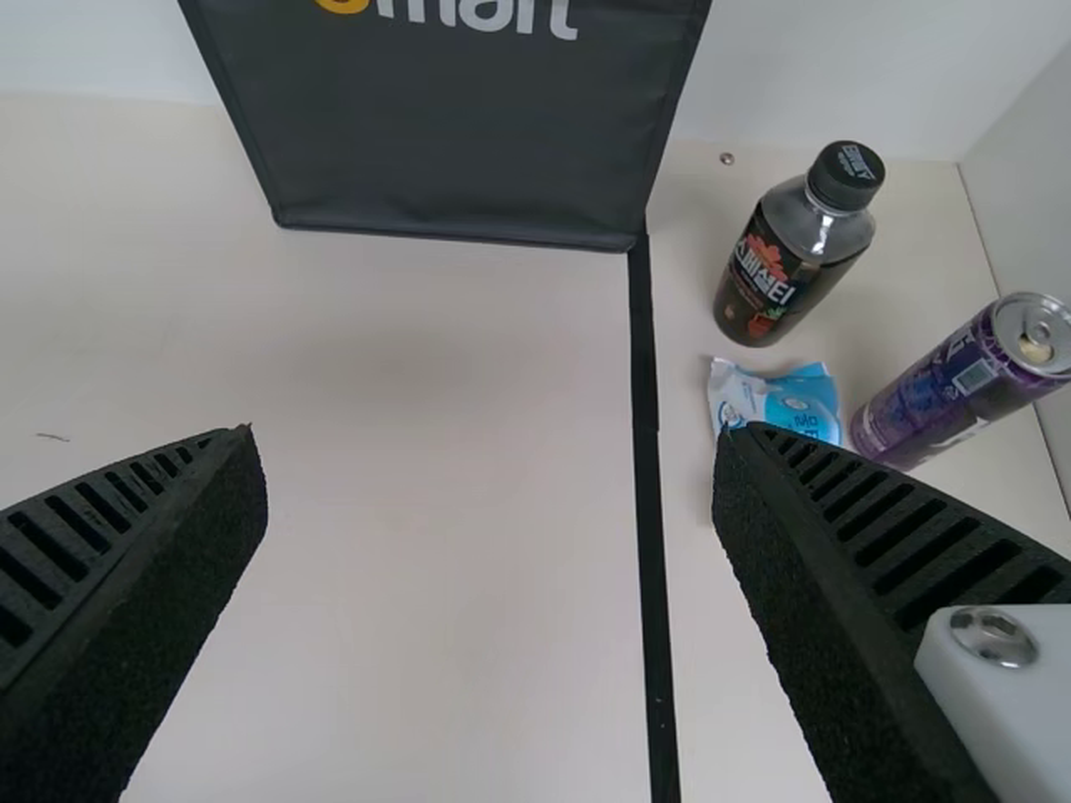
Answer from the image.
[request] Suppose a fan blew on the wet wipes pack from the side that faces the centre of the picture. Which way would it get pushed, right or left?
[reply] right
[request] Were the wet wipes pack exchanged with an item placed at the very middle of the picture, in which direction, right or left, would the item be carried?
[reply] right
